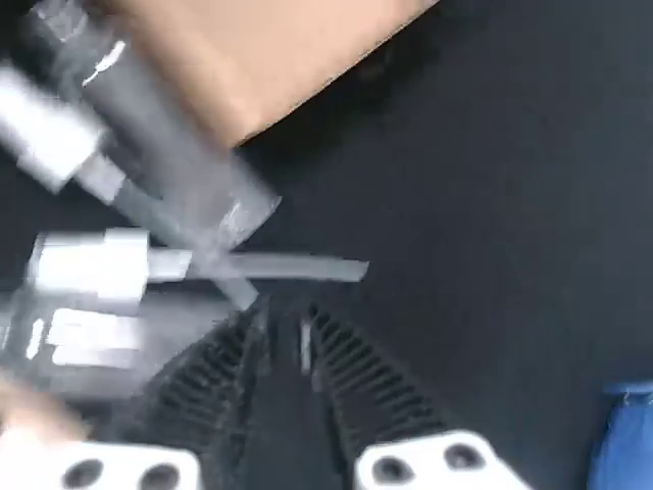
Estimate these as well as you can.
relative depth the surface at 567,346 wrt the surface at 85,26 ... 5.7 inches
deeper object, the surface at 448,152 vs the surface at 106,129 ... The surface at 448,152
nearer the camera, the surface at 355,243 or the surface at 93,293 ... The surface at 93,293
distance from the surface at 516,389 to the surface at 93,293 ... 10.0 inches
the surface at 516,389 distance from lens ... 11.7 inches
